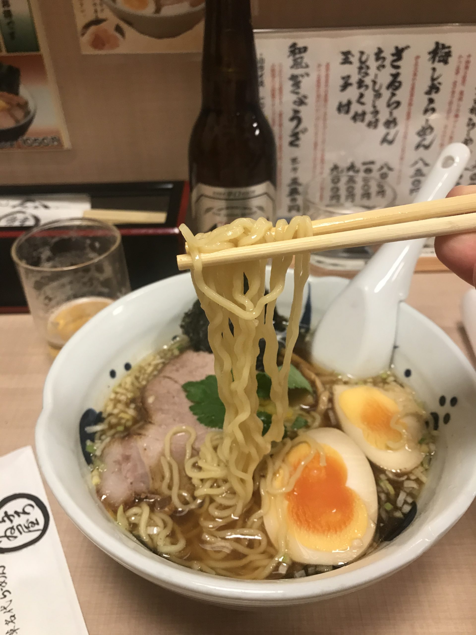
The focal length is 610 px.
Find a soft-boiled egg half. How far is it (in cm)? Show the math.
Location: (323, 501)
Endpoints: (312, 564), (336, 429)
Apparent size = sqrt((336 - 312)**2 + (564 - 429)**2) = 137 px
Real size ~ 5.8 cm
Distance = focal length * real size / apparent size = 610 * 5.8 / 137 = 25.8 cm
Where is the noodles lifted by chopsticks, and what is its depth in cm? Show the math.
Location: (240, 356)
Endpoints: (225, 524), (258, 219)
Apparent size = sqrt((258 - 225)**2 + (524 - 219)**2) = 307 px
Real size ~ 12.3 cm
Distance = focal length * real size / apparent size = 610 * 12.3 / 307 = 24.4 cm
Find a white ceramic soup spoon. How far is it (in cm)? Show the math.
Location: (379, 290)
Endpoints: (336, 370), (461, 143)
Apparent size = sqrt((461 - 336)**2 + (370 - 143)**2) = 259 px
Real size ~ 13.1 cm
Distance = focal length * real size / apparent size = 610 * 13.1 / 259 = 30.9 cm
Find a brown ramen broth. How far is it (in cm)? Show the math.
Location: (192, 523)
Endpoints: (93, 470), (426, 472)
Apparent size = sqrt((426 - 93)**2 + (472 - 470)**2) = 333 px
Real size ~ 14.7 cm
Distance = focal length * real size / apparent size = 610 * 14.7 / 333 = 26.9 cm
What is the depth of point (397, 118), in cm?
35.4
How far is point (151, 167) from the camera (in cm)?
39.2
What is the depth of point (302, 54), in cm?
33.3
